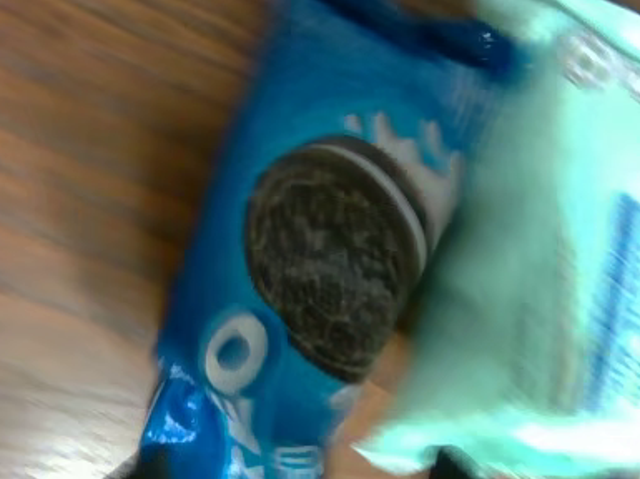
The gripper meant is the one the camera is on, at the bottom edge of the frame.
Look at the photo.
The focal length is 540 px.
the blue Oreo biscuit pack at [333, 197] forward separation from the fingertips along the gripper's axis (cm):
3
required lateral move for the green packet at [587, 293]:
right
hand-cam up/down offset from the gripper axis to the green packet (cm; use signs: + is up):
2
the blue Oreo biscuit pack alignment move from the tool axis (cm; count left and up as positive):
-1, 4
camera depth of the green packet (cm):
11
